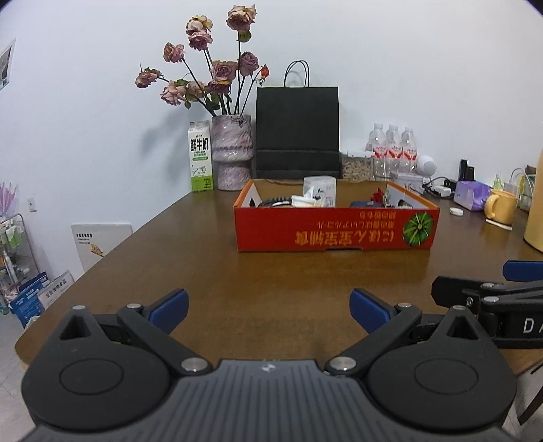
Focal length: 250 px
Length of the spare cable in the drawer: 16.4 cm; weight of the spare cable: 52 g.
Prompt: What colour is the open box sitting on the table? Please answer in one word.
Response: Red

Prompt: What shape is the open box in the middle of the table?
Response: The open box is rectangular.

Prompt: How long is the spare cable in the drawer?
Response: 16.4 cm

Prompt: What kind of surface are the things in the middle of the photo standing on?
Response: They are standing on a brown tabletop.

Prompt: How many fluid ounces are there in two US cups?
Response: 16 fluid ounces

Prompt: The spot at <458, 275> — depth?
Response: Around 29.1 cm.

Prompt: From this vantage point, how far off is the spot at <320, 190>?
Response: Around 49.5 cm.

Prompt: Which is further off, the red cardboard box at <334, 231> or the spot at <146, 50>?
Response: The spot at <146, 50>.

